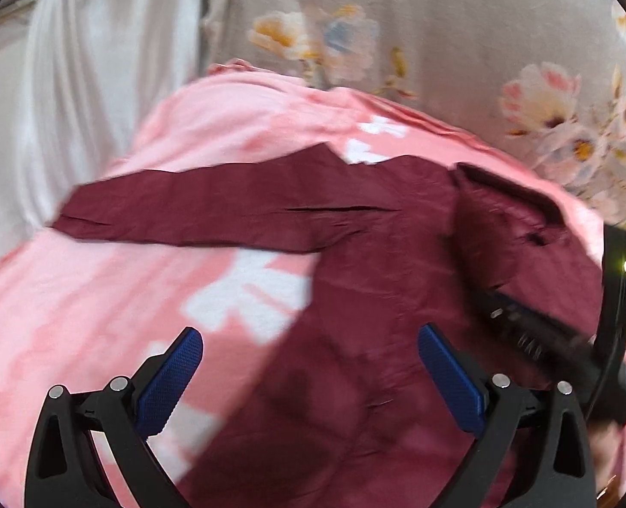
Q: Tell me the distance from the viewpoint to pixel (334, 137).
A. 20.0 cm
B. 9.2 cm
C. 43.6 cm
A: C
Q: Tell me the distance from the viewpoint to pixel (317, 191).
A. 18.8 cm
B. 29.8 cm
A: B
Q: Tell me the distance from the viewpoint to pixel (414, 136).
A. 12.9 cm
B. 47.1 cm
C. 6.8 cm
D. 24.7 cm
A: B
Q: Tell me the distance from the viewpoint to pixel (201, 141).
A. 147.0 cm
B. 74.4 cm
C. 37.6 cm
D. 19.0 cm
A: C
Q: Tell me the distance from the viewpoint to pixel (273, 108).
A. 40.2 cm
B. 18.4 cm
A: A
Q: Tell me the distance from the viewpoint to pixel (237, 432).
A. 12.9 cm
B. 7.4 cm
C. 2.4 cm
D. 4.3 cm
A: A
